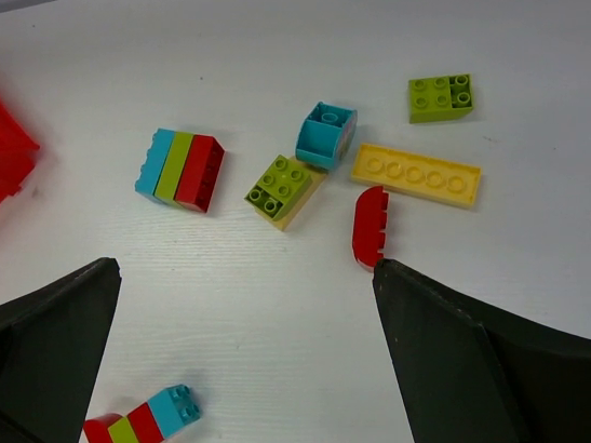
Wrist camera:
the blue brick near (174, 406) camera distance (centimeters) = 31.8
line length the green brick near (440, 98) to the blue brick near (174, 406) (centimeters) = 31.8
the green brick near (440, 98) camera distance (centimeters) = 34.0
the blue brick near (174, 406) width, estimated (centimeters) = 3.5
the green brick near (440, 98) measured width (centimeters) = 4.7
